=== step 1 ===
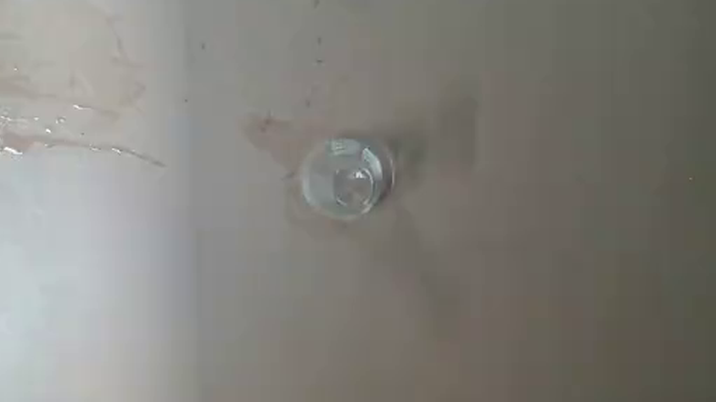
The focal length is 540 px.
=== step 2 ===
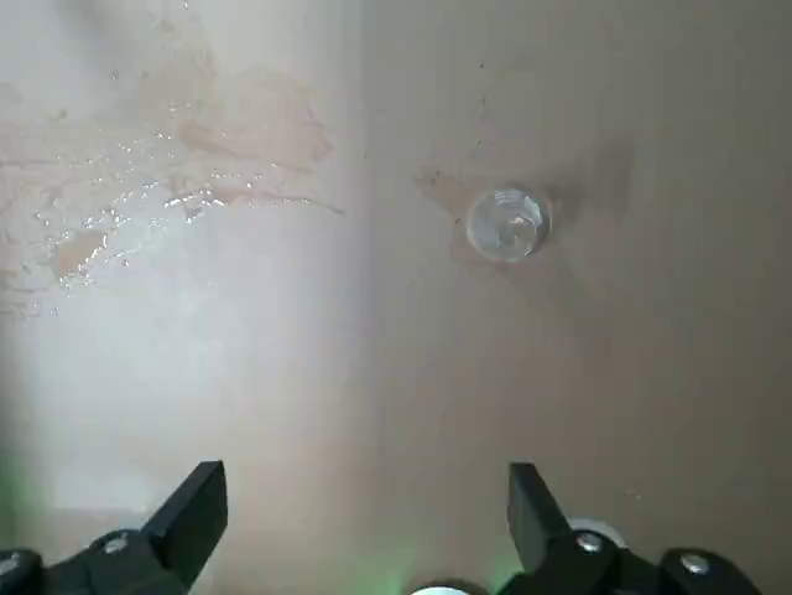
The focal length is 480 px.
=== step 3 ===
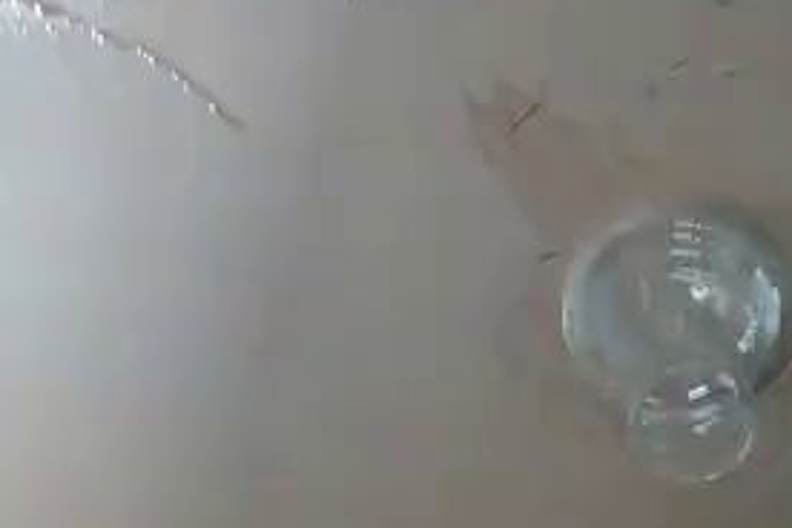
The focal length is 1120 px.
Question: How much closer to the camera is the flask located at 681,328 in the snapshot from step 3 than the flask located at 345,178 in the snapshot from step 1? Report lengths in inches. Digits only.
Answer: 4.8

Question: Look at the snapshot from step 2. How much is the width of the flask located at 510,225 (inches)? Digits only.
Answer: 3.8

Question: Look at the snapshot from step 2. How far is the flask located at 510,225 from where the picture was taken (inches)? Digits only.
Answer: 21.9

